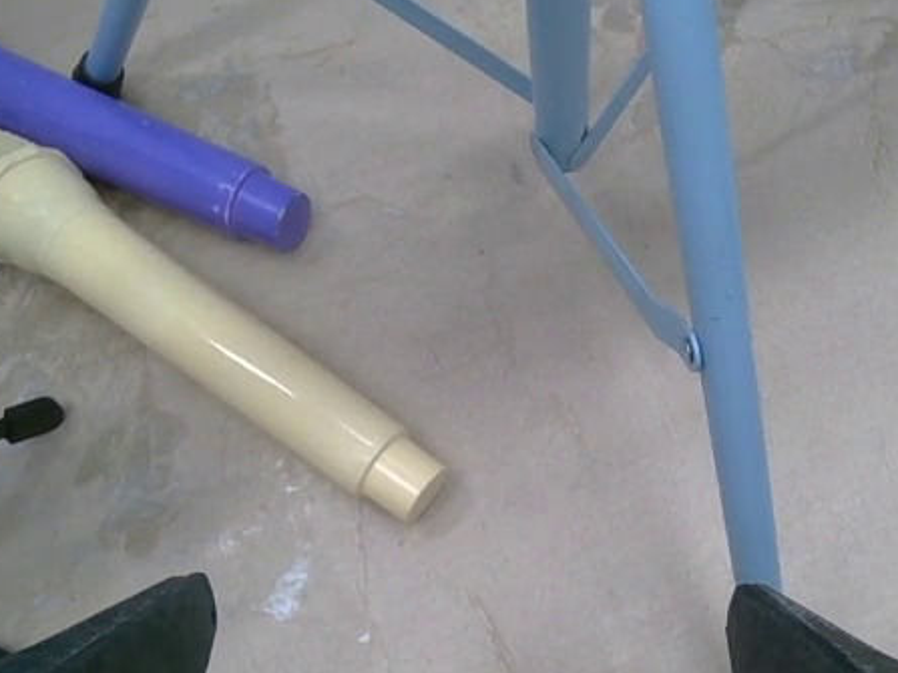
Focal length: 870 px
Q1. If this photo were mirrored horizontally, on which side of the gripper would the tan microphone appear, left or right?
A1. right

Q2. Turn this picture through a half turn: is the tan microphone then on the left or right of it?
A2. right

